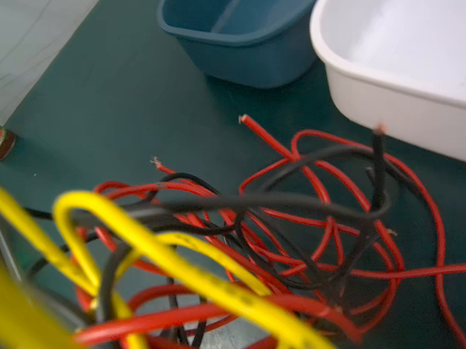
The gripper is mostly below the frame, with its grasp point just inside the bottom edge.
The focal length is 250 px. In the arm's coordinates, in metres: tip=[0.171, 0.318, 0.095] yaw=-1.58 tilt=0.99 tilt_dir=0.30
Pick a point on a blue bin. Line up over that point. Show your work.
Blue bin: pixel (239, 46)
Where the gripper would land: (220, 335)
Error right in the image ≈ 0.006 m
Error up in the image ≈ 0.180 m
Image right, in the arm's axes = (cos(yaw), sin(yaw)) = (cos(-1.58), sin(-1.58)) = (-0.009, -1.000)
Image up, in the arm's axes = (-sin(yaw), cos(yaw)) = (1.000, -0.009)
Move = error right * image right + error up * image up = 0.006 * (-0.009, -1.000) + 0.180 * (1.000, -0.009) = (0.180, -0.008) m
Target = tip + move = (0.171, 0.318) + (0.180, -0.008) = (0.351, 0.310) m
Distance to move = sqrt(0.180^2 + (-0.008)^2) = 0.180 m
Lined up already (within 0.02 m)? 0.180 >= 0.02, so no
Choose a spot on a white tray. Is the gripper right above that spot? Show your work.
White tray: pixel (441, 58)
Where the gripper would land: (220, 335)
Error right in the image ≈ 0.140 m
Error up in the image ≈ 0.164 m
Image right, in the arm's axes = (cos(yaw), sin(yaw)) = (cos(-1.58), sin(-1.58)) = (-0.009, -1.000)
Image up, in the arm's axes = (-sin(yaw), cos(yaw)) = (1.000, -0.009)
Move = error right * image right + error up * image up = 0.140 * (-0.009, -1.000) + 0.164 * (1.000, -0.009) = (0.163, -0.141) m
Target = tip + move = (0.171, 0.318) + (0.163, -0.141) = (0.334, 0.177) m
Distance to move = sqrt(0.163^2 + (-0.141)^2) = 0.216 m
Lined up (within 0.02 m)? 0.216 >= 0.02, so no
